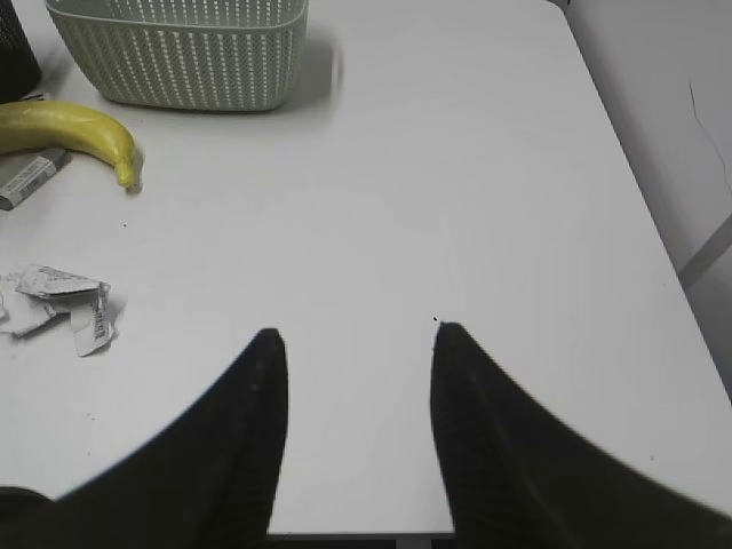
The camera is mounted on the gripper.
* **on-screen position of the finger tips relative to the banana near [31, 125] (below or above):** below
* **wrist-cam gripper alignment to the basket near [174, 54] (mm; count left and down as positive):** [143, -31]
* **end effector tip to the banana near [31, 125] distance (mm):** 441
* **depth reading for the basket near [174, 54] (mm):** 450
